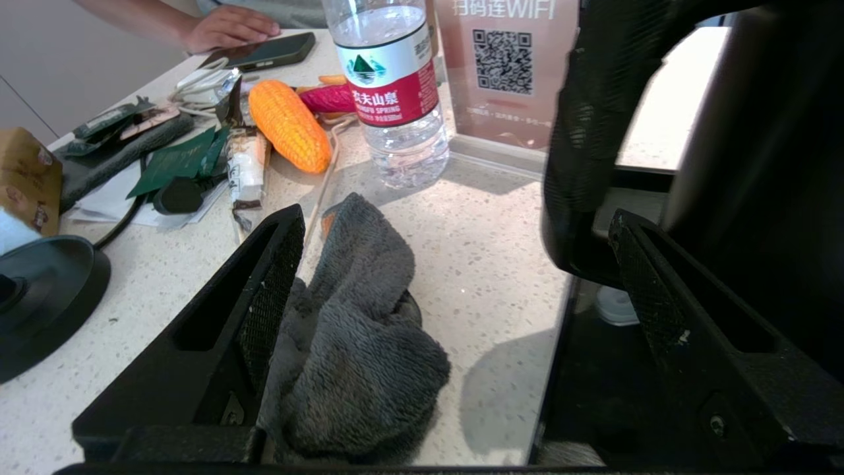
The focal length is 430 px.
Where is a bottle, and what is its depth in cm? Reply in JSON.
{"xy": [379, 27], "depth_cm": 25.5}
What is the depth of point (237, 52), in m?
0.64
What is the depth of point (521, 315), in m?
0.25
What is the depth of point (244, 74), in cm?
59.2
